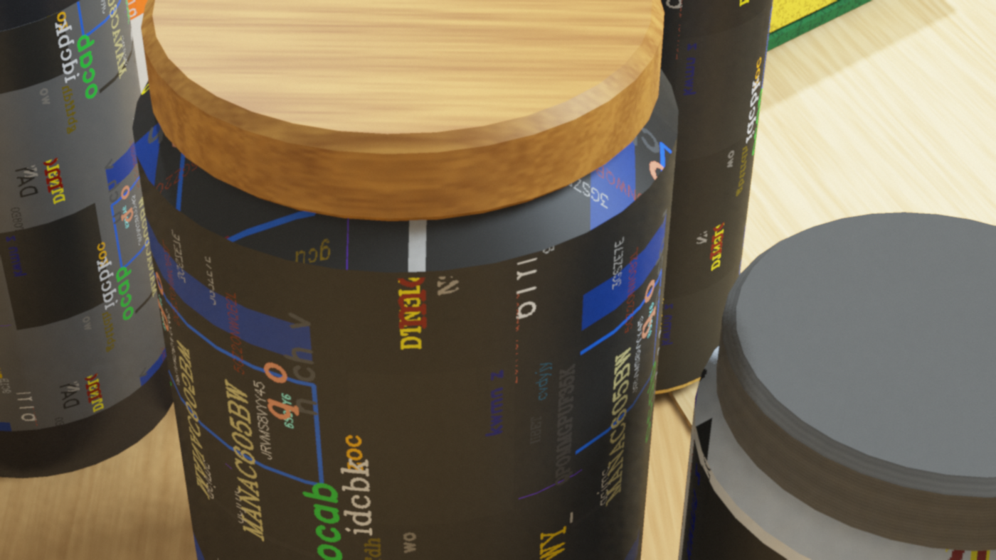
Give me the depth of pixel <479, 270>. 9.6 inches
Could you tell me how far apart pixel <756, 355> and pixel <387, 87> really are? 2.8 inches
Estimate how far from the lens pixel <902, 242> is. 11.2 inches
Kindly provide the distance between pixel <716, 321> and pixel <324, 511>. 6.0 inches
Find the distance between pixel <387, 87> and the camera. 9.6 inches
